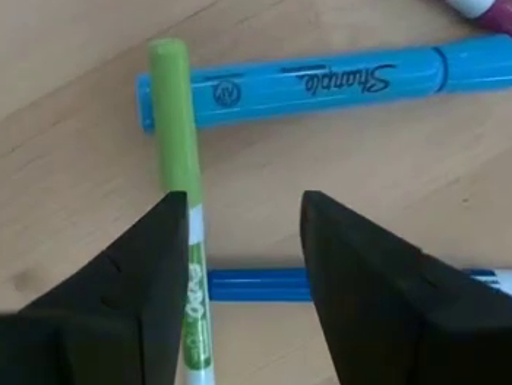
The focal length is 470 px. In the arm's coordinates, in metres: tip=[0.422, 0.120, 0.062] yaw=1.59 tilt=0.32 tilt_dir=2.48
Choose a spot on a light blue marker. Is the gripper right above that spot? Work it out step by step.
Light blue marker: pixel (249, 91)
Spot straight below the gripper: (208, 188)
Gap right in the picture ≈ 0.013 m
Gap up in the picture ≈ 0.028 m
Picture right, in the arm's axes = (cos(yaw), sin(yaw)) = (cos(1.59), sin(1.59)) = (-0.019, 1.000)
Picture up, in the arm's axes = (-sin(yaw), cos(yaw)) = (-1.000, -0.019)
Move = gap right × picture right + gap up × picture up = 0.013 × (-0.019, 1.000) + 0.028 × (-1.000, -0.019) = (-0.028, 0.012) m
Goal = tip + move = (0.422, 0.120) + (-0.028, 0.012) = (0.394, 0.132) m
Distance to move = √((-0.028)² + 0.012²) = 0.030 m
Lined up (within 0.02 m)? 0.030 ≥ 0.02, so no
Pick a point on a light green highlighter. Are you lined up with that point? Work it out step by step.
Light green highlighter: pixel (179, 152)
Spot straight below the gripper: (208, 188)
Gap right in the picture ≈ -0.009 m
Gap up in the picture ≈ 0.010 m
Picture right, in the arm's axes = (cos(yaw), sin(yaw)) = (cos(1.59), sin(1.59)) = (-0.019, 1.000)
Picture up, in the arm's axes = (-sin(yaw), cos(yaw)) = (-1.000, -0.019)
Move = gap right × picture right + gap up × picture up = -0.009 × (-0.019, 1.000) + 0.010 × (-1.000, -0.019) = (-0.010, -0.009) m
Goal = tip + move = (0.422, 0.120) + (-0.010, -0.009) = (0.412, 0.111) m
Distance to move = √((-0.010)² + (-0.009)²) = 0.013 m
Lined up (within 0.02 m)? 0.013 < 0.02, so yes
